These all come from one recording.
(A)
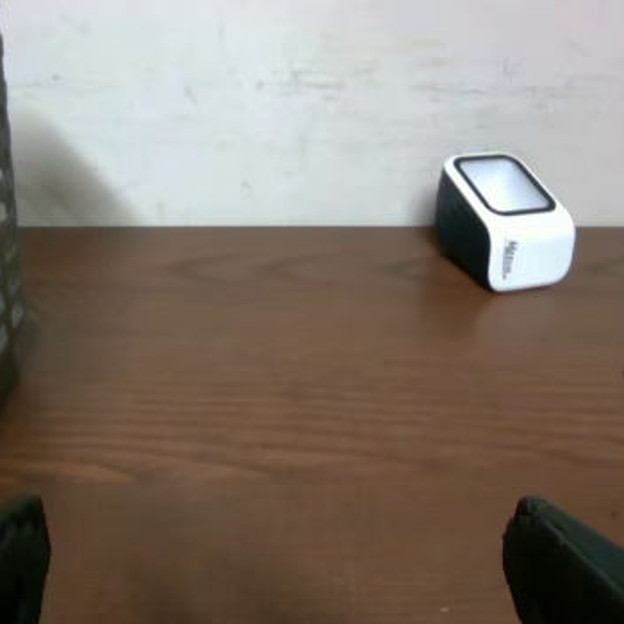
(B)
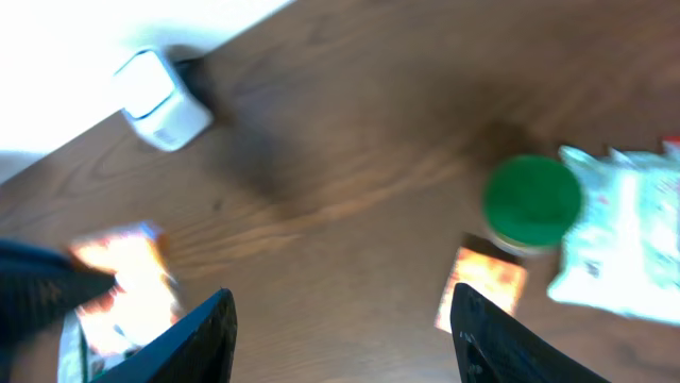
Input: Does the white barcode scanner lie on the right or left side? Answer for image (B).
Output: left
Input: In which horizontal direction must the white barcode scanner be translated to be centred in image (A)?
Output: left
